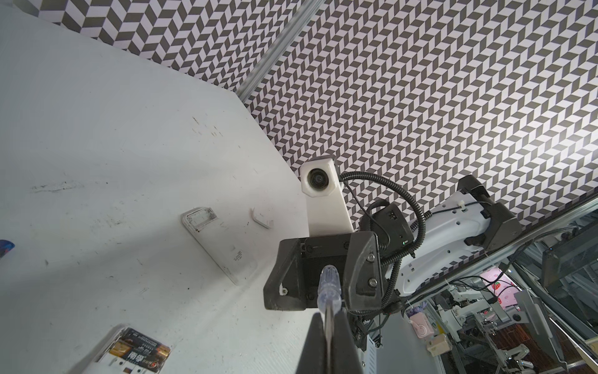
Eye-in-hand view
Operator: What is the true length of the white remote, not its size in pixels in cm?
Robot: Roughly 13.9 cm
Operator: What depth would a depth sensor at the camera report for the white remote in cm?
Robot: Roughly 33.2 cm
